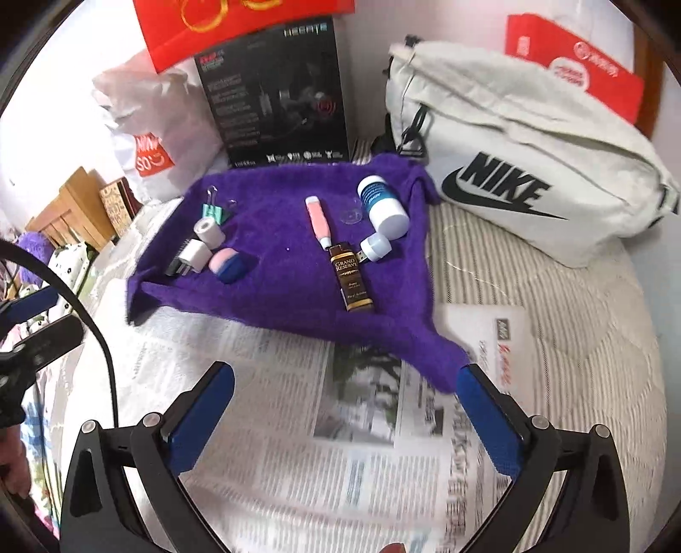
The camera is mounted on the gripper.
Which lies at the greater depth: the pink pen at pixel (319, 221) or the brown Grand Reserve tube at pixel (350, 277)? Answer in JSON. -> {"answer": "pink pen"}
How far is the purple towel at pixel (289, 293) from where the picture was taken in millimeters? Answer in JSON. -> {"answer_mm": 245}
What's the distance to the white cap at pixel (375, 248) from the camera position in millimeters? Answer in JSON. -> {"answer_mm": 237}
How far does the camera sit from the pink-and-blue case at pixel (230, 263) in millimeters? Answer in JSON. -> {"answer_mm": 253}
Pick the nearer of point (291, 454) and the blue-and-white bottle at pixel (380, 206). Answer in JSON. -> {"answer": "point (291, 454)"}
